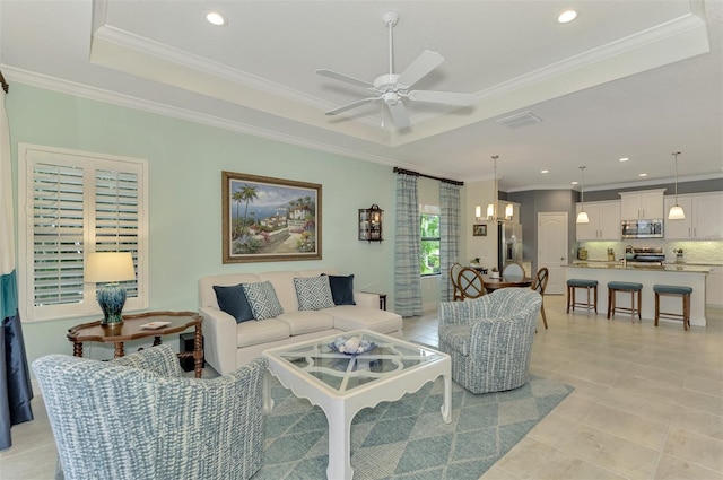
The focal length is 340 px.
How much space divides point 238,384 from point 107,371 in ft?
1.91

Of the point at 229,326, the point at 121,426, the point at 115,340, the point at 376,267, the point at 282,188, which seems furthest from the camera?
the point at 376,267

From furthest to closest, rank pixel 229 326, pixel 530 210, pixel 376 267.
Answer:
pixel 530 210 → pixel 376 267 → pixel 229 326

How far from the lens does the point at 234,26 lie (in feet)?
8.80

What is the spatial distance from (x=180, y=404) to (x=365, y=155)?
4550 mm

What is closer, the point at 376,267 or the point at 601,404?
the point at 601,404

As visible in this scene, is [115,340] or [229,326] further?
[229,326]

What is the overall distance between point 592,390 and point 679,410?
1.93 ft

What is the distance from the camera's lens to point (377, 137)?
16.2ft

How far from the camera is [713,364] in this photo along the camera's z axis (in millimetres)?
3783

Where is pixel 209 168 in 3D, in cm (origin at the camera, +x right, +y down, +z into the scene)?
(-176, -83, 395)

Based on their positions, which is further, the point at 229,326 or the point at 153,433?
the point at 229,326

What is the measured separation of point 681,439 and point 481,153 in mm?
4147

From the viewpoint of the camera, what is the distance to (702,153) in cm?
548

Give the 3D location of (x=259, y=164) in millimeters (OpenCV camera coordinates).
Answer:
(-1310, -970, 4359)

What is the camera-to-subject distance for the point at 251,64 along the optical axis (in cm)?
329

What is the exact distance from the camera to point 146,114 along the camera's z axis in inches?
138

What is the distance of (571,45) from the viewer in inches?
115

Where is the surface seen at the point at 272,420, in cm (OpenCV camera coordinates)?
(-68, 139, 261)

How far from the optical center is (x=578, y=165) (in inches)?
252

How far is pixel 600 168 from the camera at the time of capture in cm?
666

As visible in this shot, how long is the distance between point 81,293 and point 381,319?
2954 millimetres

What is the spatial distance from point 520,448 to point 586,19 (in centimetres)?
316
